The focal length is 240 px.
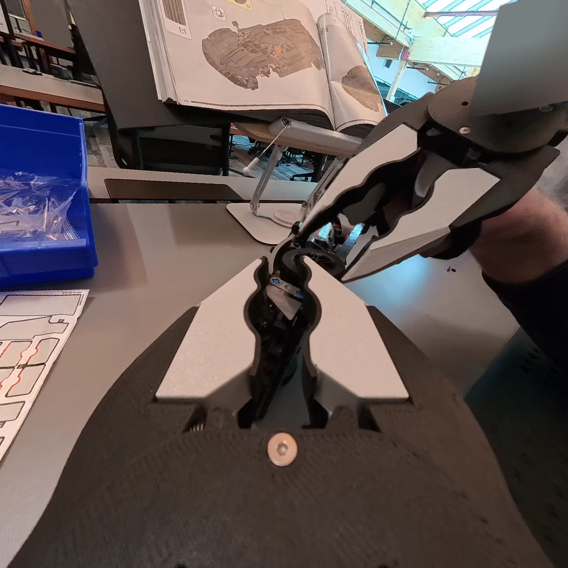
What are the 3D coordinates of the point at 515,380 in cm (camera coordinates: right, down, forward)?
(26.2, 10.9, 27.0)

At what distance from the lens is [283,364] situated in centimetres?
14.2

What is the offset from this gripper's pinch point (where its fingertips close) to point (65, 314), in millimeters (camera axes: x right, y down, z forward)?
(-199, 43, 65)

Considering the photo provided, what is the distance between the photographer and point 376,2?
4.875 m

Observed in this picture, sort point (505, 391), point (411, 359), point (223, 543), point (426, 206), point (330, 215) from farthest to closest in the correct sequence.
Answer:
1. point (505, 391)
2. point (330, 215)
3. point (426, 206)
4. point (411, 359)
5. point (223, 543)

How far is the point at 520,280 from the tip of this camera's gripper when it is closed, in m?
0.243

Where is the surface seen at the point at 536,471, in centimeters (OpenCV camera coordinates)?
(20.3, 15.1, 19.1)

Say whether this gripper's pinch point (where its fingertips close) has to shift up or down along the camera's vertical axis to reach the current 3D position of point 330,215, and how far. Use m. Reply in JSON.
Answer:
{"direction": "up", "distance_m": 0.031}

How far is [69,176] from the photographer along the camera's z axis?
1.275 ft

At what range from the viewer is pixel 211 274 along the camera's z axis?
1.035ft

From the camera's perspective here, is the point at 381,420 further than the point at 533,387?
No

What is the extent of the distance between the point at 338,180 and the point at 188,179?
520 mm

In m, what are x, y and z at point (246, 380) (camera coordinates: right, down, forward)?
(-0.011, 0.028, 0.069)

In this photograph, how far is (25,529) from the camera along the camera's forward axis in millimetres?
122

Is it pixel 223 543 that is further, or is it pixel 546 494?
pixel 546 494

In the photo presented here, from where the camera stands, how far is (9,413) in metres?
0.155

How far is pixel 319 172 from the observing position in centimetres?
261.8

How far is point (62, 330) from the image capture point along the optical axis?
0.205 meters

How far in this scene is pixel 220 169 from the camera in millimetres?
1373

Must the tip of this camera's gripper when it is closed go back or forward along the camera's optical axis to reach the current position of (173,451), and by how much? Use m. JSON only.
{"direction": "back", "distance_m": 0.103}

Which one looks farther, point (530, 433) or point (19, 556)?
point (530, 433)

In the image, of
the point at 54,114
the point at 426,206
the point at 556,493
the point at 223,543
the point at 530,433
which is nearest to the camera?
the point at 223,543

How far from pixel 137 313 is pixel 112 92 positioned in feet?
0.761

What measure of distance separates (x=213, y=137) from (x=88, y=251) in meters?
1.275

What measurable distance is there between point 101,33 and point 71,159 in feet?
0.684

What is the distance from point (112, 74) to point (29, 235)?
197 millimetres

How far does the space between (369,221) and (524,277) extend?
0.158 metres
